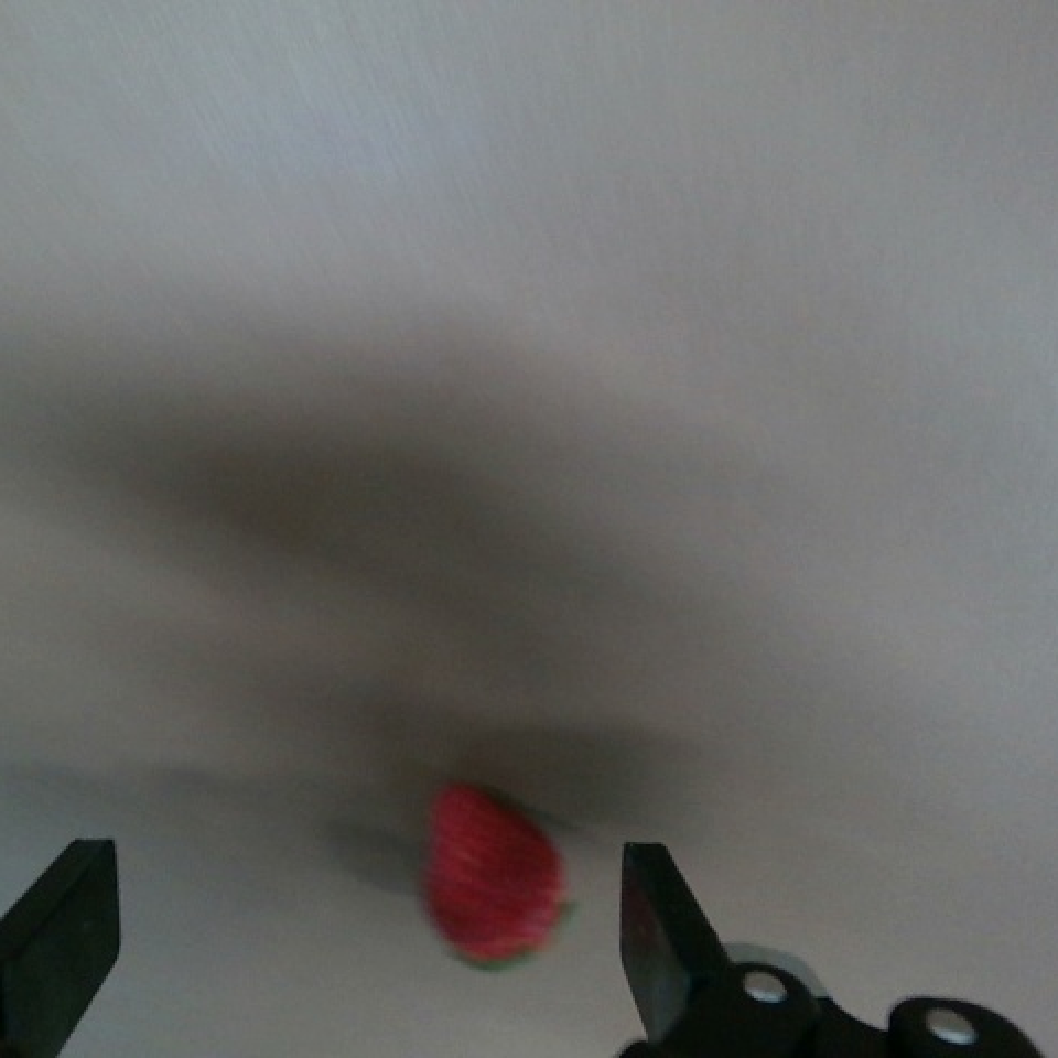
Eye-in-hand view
Q1. For the strawberry, is its width over 1 centimeter?
A1. yes

Q2. what depth is the strawberry at
A2. 18.3 centimeters

